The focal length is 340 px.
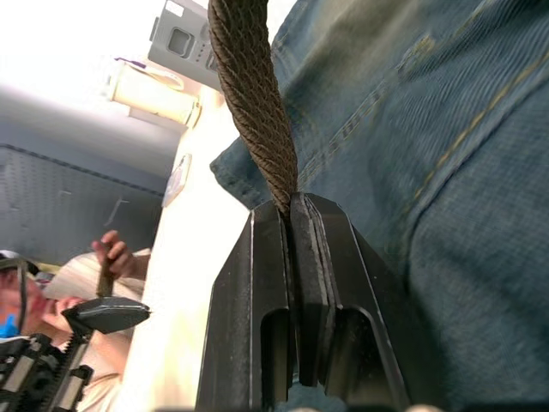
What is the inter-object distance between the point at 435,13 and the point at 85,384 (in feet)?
0.952

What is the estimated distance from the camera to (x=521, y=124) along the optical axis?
2.89 inches

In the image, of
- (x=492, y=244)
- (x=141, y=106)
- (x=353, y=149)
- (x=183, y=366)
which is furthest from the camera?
(x=141, y=106)

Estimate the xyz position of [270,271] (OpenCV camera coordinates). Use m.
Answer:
(-0.001, 0.013, 0.062)

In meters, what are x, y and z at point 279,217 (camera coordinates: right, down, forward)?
(0.001, 0.003, 0.077)

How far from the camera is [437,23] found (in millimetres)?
124

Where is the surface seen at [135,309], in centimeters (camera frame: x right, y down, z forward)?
(-9.2, 7.2, 22.4)

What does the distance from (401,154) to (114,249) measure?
793 millimetres

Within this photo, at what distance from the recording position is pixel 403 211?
0.094 metres

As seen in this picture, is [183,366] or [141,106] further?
[141,106]

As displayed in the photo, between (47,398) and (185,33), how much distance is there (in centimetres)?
43.9

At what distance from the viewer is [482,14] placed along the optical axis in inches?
3.92

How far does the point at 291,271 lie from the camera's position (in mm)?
65

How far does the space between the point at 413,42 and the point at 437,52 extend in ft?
0.082

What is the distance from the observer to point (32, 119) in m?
0.856

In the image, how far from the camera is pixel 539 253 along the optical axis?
0.061m

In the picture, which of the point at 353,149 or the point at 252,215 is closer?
the point at 252,215

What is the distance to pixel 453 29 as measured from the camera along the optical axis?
11.2 cm

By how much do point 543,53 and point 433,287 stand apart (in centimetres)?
5.9

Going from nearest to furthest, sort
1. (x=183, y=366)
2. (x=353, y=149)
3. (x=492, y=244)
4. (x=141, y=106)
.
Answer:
(x=492, y=244) < (x=353, y=149) < (x=183, y=366) < (x=141, y=106)

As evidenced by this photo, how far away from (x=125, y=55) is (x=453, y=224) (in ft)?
2.746

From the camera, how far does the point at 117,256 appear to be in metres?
0.783

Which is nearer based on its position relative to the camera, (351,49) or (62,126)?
(351,49)
